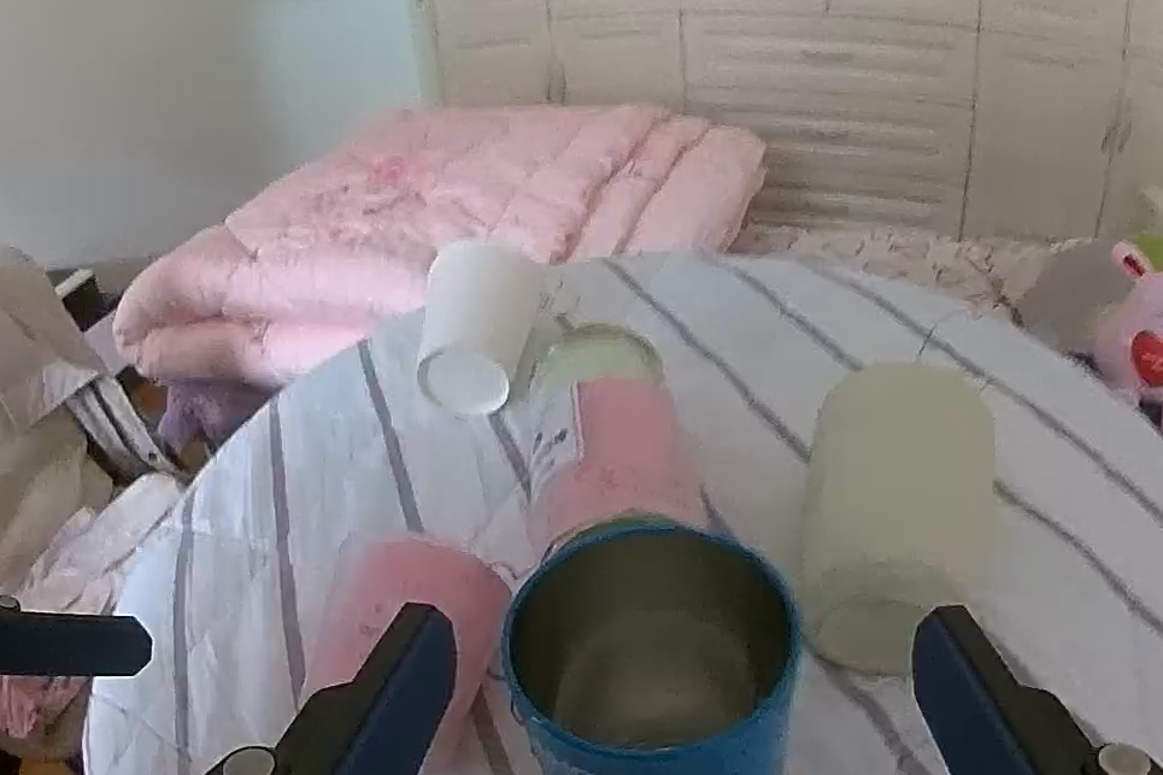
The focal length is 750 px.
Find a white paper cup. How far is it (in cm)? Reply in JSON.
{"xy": [483, 292], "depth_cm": 39.9}
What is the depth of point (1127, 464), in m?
0.337
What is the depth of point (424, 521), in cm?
33.8
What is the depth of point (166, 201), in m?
2.179
